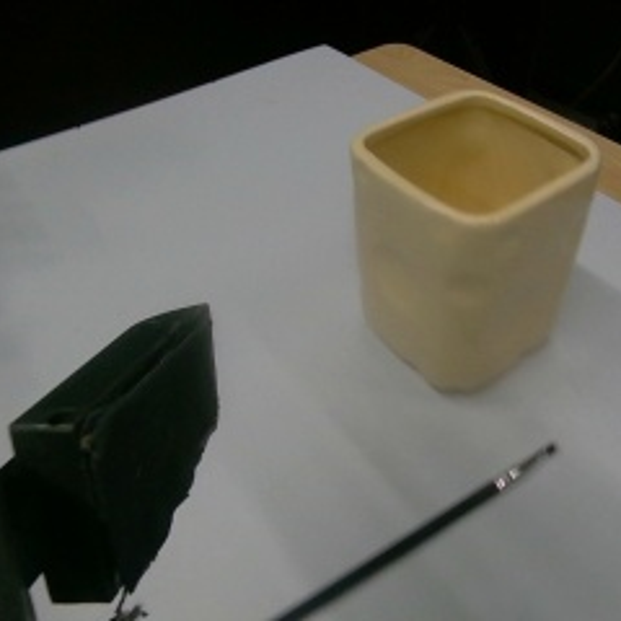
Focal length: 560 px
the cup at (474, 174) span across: 10.0 centimeters
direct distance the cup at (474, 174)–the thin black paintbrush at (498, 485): 15.1 centimeters
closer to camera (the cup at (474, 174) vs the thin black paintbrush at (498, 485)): the thin black paintbrush
